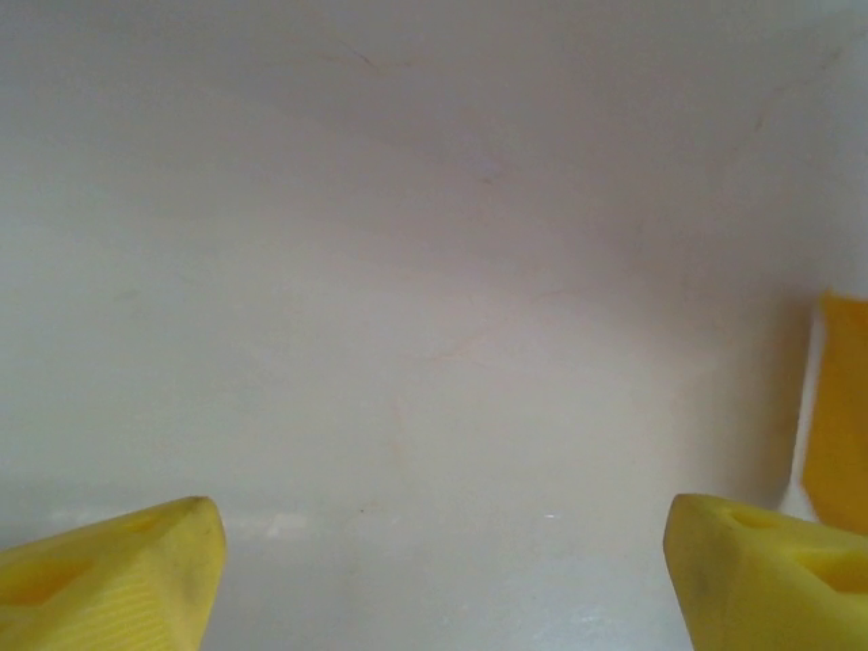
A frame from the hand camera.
You're trying to reach the paper at (840, 407). Move left or right?
Answer: right
Tell me the along-axis distance from the gripper's tips to the paper at (840, 407). Give it in metres. Just the number.
Answer: 0.146
